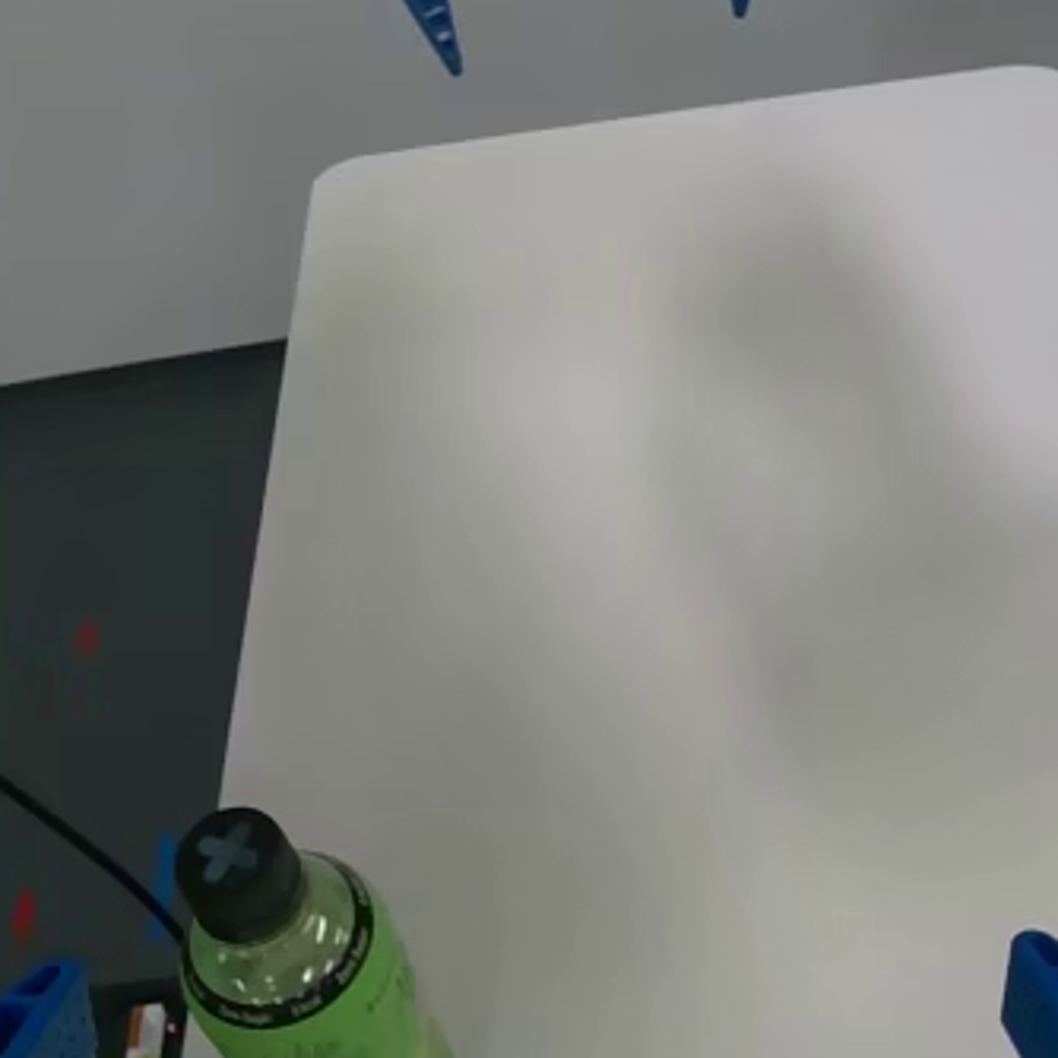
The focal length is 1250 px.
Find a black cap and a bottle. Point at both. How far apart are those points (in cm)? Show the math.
Black cap: at (235, 875), depth ≈ 32.1 cm
Bottle: at (299, 980), depth ≈ 34.1 cm
Difference across the image ≈ 3.5 cm
Depth difference = 34.1 − 32.1 = 2.0 cm
Distance = √(difference across the image² + depth difference²) = √(3.5² + 2.0²) = 4.0 cm
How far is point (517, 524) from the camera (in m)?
0.694
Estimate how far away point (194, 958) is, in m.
0.348
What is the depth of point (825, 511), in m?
0.677
